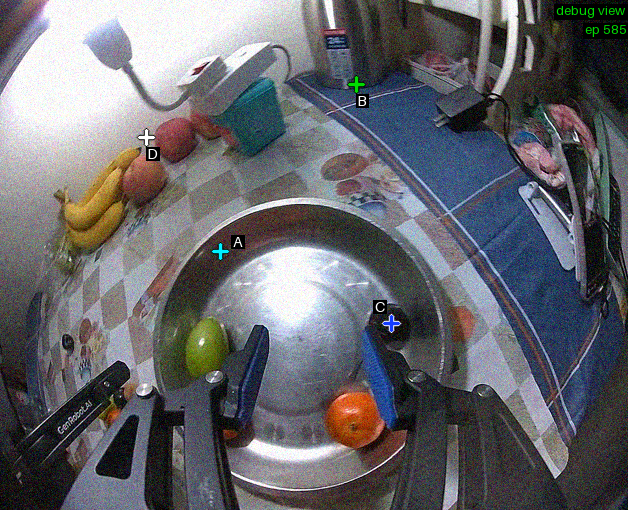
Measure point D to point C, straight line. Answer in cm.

49

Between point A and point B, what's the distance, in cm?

35

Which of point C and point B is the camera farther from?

point B

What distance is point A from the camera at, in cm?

21

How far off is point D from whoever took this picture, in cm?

32

